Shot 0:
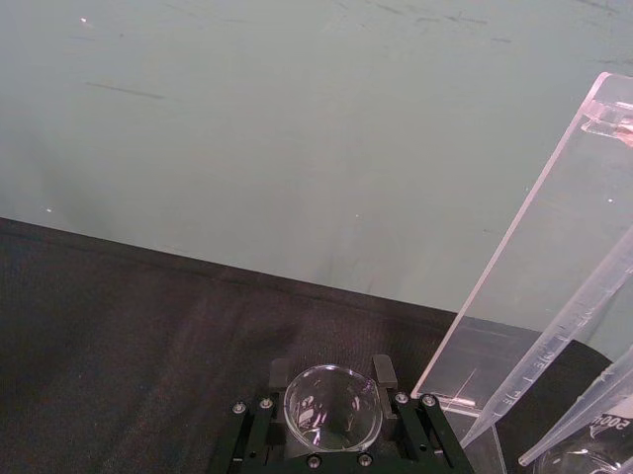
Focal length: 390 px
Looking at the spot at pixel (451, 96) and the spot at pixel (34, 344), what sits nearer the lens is the spot at pixel (34, 344).
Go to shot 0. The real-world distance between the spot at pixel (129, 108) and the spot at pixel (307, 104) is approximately 284 mm.
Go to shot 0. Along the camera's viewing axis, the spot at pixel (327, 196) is 677 mm out.
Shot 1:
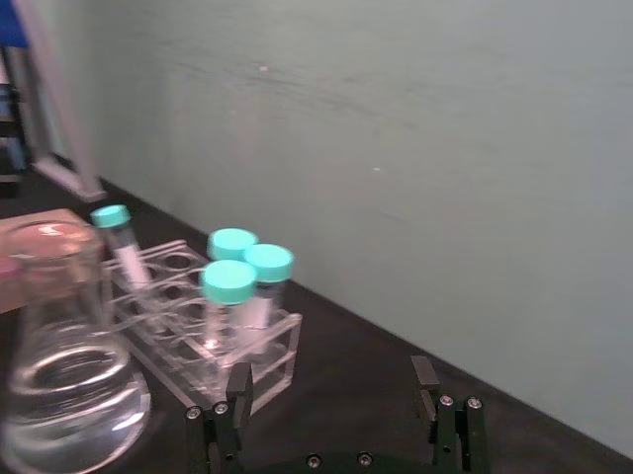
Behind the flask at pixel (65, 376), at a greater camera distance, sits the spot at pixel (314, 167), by 631 mm.
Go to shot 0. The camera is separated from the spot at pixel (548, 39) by 479 mm.
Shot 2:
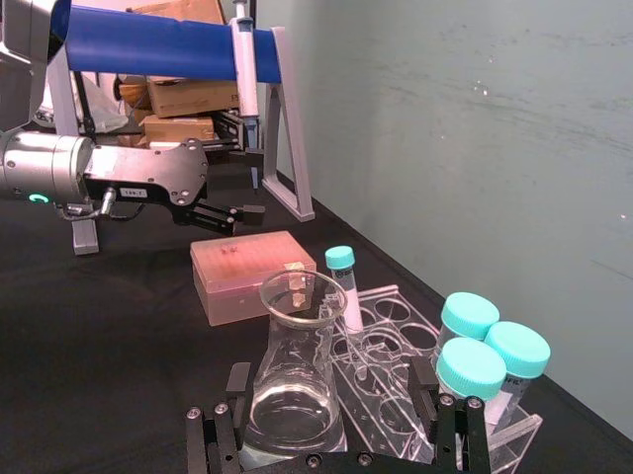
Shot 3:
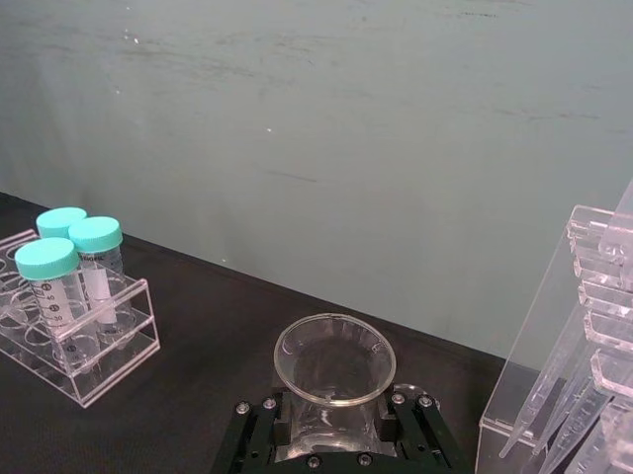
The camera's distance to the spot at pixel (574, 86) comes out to 527 mm.
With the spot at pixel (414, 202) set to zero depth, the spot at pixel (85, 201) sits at 436 mm.
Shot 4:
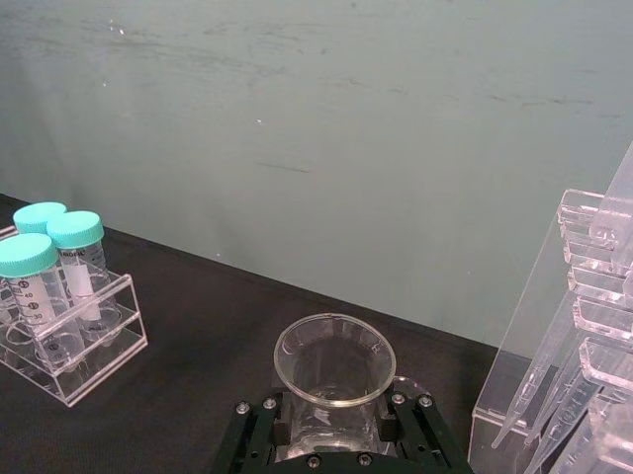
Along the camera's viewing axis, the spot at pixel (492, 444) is 269 mm out.
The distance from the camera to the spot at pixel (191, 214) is 969 mm.
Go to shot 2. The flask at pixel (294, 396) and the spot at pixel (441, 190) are 799 mm apart.
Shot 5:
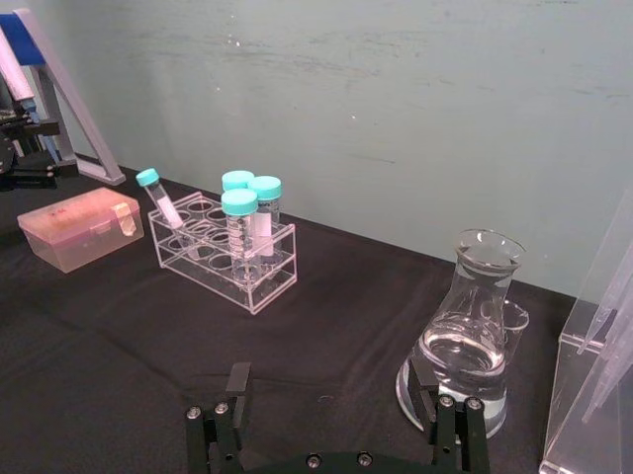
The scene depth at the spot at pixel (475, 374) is 251 mm.
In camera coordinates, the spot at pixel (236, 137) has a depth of 1079 mm.
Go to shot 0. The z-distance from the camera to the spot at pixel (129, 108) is 614 mm.
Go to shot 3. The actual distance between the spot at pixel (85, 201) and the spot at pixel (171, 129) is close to 473 mm.
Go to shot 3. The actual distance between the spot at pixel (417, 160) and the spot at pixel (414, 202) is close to 80 mm.
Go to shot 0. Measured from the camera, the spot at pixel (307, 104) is 576 mm away.
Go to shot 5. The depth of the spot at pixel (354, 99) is 847 mm.
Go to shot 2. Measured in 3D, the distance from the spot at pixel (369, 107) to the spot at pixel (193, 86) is 946 mm.
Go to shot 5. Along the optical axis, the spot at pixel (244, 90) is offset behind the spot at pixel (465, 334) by 737 mm.
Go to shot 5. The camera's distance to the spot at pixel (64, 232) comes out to 454 mm.
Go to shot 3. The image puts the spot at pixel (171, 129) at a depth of 876 mm.
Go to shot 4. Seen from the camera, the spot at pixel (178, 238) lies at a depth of 1040 mm.
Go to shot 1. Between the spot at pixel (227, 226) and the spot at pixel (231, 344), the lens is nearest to the spot at pixel (231, 344).
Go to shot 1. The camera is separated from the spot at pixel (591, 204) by 581 mm.
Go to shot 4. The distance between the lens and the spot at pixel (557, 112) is 546 mm.
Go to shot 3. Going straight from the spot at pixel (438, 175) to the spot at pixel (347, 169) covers 171 mm.
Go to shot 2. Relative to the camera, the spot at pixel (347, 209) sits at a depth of 1301 mm.
